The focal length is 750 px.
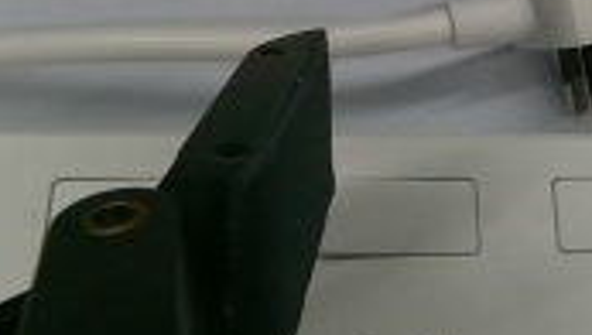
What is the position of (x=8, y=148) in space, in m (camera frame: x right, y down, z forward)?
(-0.048, -0.004, 0.140)

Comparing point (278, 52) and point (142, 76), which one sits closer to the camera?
point (278, 52)

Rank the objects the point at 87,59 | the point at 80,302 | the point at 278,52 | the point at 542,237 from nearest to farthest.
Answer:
1. the point at 80,302
2. the point at 278,52
3. the point at 542,237
4. the point at 87,59

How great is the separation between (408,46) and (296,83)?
0.202 feet

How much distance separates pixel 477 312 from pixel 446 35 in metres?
0.06

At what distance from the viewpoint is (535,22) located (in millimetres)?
143

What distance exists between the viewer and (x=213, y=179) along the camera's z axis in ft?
0.26

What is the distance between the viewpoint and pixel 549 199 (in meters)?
0.13

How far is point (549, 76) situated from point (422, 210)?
0.06 metres

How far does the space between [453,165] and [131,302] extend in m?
0.08

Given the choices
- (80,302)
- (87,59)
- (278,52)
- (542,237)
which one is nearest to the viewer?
(80,302)

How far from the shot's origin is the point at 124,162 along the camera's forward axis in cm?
13.8

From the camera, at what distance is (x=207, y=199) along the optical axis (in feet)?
0.26

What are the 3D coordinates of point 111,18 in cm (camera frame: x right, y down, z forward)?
(-4.0, -3.4, 17.5)

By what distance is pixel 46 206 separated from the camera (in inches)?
5.41

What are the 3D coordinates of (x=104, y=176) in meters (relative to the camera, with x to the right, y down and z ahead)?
(-0.032, 0.001, 0.138)

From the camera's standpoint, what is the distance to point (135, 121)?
16.8cm

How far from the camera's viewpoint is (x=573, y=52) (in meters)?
0.15

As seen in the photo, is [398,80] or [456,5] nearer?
[456,5]

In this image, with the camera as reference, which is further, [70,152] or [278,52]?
[70,152]

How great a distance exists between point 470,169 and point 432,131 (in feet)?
0.10

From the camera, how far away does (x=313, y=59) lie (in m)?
0.10

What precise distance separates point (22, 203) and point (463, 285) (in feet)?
0.25
